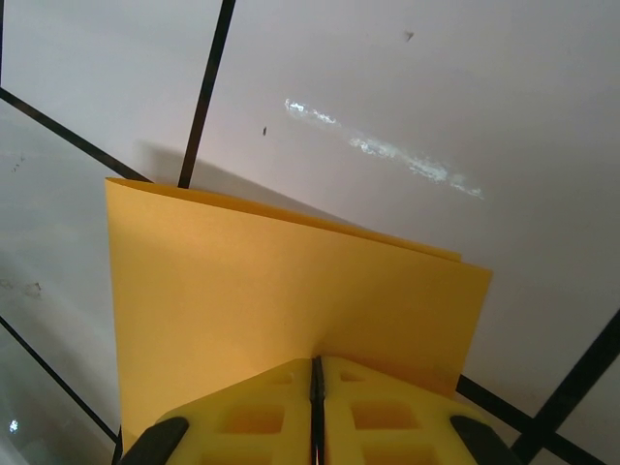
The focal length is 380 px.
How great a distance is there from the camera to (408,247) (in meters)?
0.08

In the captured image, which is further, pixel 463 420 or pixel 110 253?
pixel 110 253

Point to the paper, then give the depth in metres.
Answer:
(270, 280), 0.088 metres

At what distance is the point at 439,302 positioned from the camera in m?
0.07

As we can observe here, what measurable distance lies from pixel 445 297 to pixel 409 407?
0.02m

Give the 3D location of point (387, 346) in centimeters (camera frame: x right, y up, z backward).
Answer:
(1.7, -2.3, -8.1)

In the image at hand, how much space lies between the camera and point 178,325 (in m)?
0.10

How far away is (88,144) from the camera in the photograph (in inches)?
4.83

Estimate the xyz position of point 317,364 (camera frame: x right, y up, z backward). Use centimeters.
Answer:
(0.2, -2.8, -8.3)

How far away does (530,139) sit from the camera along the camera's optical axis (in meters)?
0.07

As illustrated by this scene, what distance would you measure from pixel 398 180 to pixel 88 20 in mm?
105

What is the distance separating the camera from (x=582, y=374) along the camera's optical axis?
67 millimetres

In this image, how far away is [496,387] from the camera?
75 mm

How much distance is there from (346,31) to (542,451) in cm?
9.1

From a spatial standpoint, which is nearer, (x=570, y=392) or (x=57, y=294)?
(x=570, y=392)

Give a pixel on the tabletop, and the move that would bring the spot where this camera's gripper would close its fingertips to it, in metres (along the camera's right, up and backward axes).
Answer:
[406, 87], offset (0.017, 0.063, 0.019)

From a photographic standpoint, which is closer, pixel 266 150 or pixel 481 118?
pixel 481 118

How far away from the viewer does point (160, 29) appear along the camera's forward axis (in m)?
0.10

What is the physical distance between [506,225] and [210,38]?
0.262 ft
